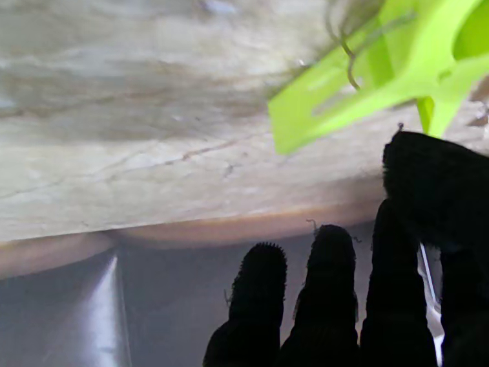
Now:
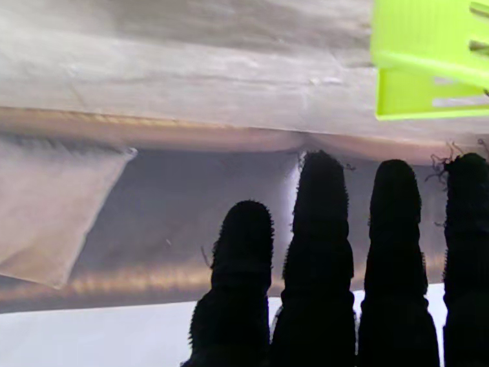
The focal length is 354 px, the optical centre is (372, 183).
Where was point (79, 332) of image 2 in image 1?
out of view
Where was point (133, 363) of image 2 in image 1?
out of view
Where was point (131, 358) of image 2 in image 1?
out of view
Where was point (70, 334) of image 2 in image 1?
out of view
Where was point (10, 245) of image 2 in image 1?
out of view
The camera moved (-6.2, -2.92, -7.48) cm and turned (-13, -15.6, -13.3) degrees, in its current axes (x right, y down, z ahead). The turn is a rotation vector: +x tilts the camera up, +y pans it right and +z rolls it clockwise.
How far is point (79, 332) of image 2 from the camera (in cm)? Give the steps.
Same point in image 1: out of view, so can't triangulate
Depth by eye: about 38.2 cm
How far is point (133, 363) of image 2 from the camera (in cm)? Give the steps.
Same point in image 1: out of view, so can't triangulate
Depth by eye: about 39.5 cm
